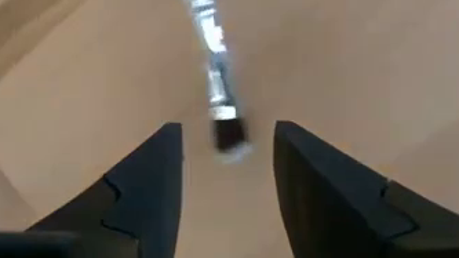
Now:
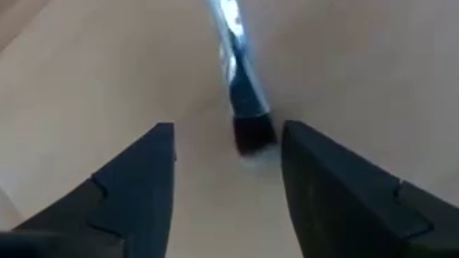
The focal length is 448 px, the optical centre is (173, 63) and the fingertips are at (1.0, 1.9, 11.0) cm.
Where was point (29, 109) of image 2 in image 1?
[39, 113]
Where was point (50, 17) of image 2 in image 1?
[59, 36]
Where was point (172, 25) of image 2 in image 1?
[163, 45]
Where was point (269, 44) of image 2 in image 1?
[243, 61]
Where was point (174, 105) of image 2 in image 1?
[164, 109]
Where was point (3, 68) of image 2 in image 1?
[17, 77]
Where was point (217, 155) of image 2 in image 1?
[199, 152]
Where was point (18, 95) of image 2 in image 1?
[29, 101]
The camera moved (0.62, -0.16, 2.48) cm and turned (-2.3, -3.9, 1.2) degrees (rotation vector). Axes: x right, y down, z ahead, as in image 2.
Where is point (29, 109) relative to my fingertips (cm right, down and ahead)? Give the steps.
Same point in image 1: (39, 113)
Lens distortion: small
With the camera's turn undone = (39, 113) rotated by (2.3, 3.9, -1.2) degrees = (73, 97)
Shift in x = 73 - 29 = 44 px
Pixels from centre = 73 - 173 = -100 px
Depth = (focal length * move right - pixels from centre * move ahead) / shift = (448 * 0.62 - (-100) * 2.48) / 44 = (277.76 - (-248)) / 44 = 525.76 / 44 = 11.9 cm
Right of the camera = (x - centre x) * depth / focal length = (29 - 173) * 11.9 / 448 = -3.8 cm
Down from the camera = (y - centre y) * depth / focal length = (109 - 63) * 11.9 / 448 = 1.2 cm
Offset = (right, down, depth) - fingertips = (-3.8, 1.2, 11.9) - (1.0, 1.9, 11.0) = (-4.8, -0.7, 0.9) cm
If I closed now, would that point be between the fingertips? maybe
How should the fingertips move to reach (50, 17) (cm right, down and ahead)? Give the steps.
Same point in image 1: (59, 36)
Lens distortion: small
With the camera's turn undone = (59, 36) rotated by (2.3, 3.9, -1.2) degrees = (90, 20)
Shift in x = 90 - 50 = 40 px
Pixels from centre = 90 - 173 = -83 px
Depth = (focal length * move right - pixels from centre * move ahead) / shift = (448 * 0.62 - (-83) * 2.48) / 40 = (277.76 - (-205.84)) / 40 = 483.6 / 40 = 12.1 cm
Right of the camera = (x - centre x) * depth / focal length = (50 - 173) * 12.1 / 448 = -3.3 cm
Down from the camera = (y - centre y) * depth / focal length = (17 - 63) * 12.1 / 448 = -1.2 cm
Offset = (right, down, depth) - fingertips = (-3.3, -1.2, 12.1) - (1.0, 1.9, 11.0) = (-4.3, -3.1, 1.1) cm
If I closed now, would that point be between the fingertips? no
